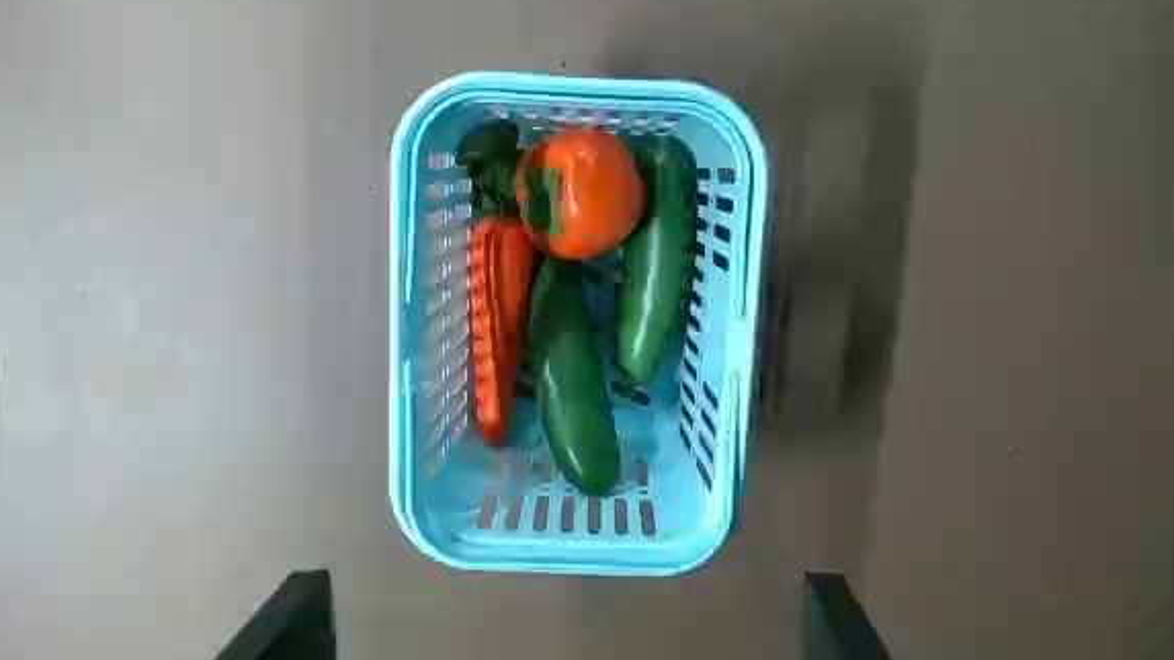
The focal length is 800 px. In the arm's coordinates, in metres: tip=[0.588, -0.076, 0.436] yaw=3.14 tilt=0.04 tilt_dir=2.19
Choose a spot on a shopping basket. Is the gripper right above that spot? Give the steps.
Shopping basket: at (554, 550)
Where the gripper would land: (593, 289)
Gap right in the picture: about -0.023 m
Gap up in the picture: about -0.128 m
Picture right, in the arm's axes = (cos(yaw), sin(yaw)) = (cos(3.14), sin(3.14)) = (-1.000, 0.002)
Picture up, in the arm's axes = (-sin(yaw), cos(yaw)) = (-0.002, -1.000)
Move = gap right * picture right + gap up * picture up = -0.023 * (-1.000, 0.002) + (-0.128) * (-0.002, -1.000) = (0.023, 0.128) m
New position = tip + move = (0.588, -0.076) + (0.023, 0.128) = (0.611, 0.052) m
Length of the move = sqrt(0.023^2 + 0.128^2) = 0.130 m
Lined up (within 0.02 m)? 0.130 >= 0.02, so no
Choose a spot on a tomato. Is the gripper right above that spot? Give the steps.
Tomato: at (576, 191)
Where the gripper would land: (593, 289)
Gap right in the picture: about -0.007 m
Gap up in the picture: about 0.072 m
Picture right, in the arm's axes = (cos(yaw), sin(yaw)) = (cos(3.14), sin(3.14)) = (-1.000, 0.002)
Picture up, in the arm's axes = (-sin(yaw), cos(yaw)) = (-0.002, -1.000)
Move = gap right * picture right + gap up * picture up = -0.007 * (-1.000, 0.002) + 0.072 * (-0.002, -1.000) = (0.007, -0.072) m
New position = tip + move = (0.588, -0.076) + (0.007, -0.072) = (0.595, -0.148) m
Length of the move = sqrt(0.007^2 + (-0.072)^2) = 0.072 m
Lined up (within 0.02 m)? 0.072 >= 0.02, so no
